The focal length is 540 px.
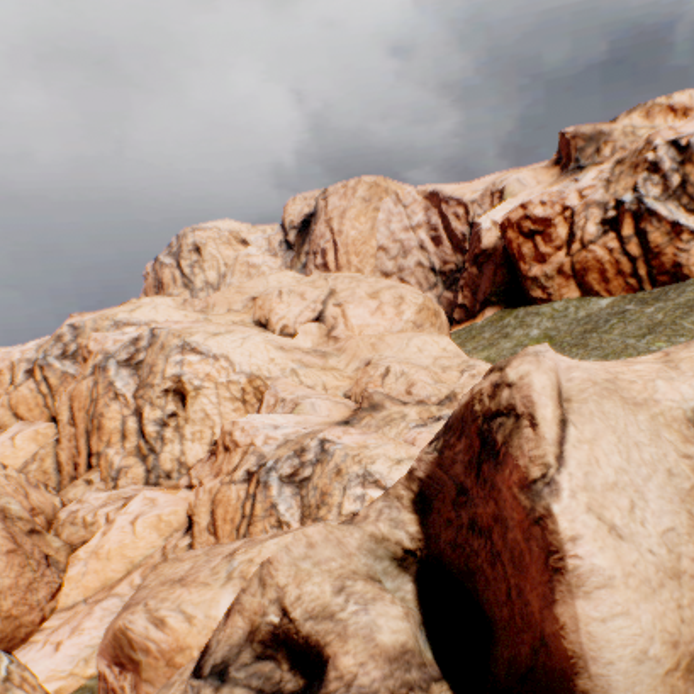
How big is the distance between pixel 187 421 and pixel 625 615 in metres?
44.2

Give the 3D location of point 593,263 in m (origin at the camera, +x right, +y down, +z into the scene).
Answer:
(25.10, -8.35, 53.70)

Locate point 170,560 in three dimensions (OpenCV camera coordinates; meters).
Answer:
(-3.17, 3.95, 10.04)

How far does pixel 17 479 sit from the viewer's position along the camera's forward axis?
35767 mm

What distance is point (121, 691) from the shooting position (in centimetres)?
814

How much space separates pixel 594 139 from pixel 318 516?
68.3 m

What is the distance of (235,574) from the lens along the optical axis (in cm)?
773

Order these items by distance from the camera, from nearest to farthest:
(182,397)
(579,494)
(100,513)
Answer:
(579,494) → (100,513) → (182,397)

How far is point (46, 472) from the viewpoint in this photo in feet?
170

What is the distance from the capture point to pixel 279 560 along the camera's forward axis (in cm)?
502

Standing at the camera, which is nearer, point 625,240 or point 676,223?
point 676,223

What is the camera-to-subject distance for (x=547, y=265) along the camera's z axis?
58239mm

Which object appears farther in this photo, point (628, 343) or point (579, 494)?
point (628, 343)

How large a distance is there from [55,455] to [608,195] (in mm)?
58063

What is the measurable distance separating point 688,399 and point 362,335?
55.9m

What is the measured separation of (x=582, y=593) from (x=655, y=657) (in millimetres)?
558

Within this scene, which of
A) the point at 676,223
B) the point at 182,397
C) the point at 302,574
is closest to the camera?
the point at 302,574

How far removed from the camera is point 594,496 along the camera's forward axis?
3.24m

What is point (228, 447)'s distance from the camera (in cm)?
3126

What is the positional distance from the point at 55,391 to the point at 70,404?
26.1 ft

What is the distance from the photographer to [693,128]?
50.5 meters

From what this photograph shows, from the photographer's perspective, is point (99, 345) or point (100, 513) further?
point (99, 345)

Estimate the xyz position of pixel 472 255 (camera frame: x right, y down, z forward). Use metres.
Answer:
(16.76, -11.70, 71.68)
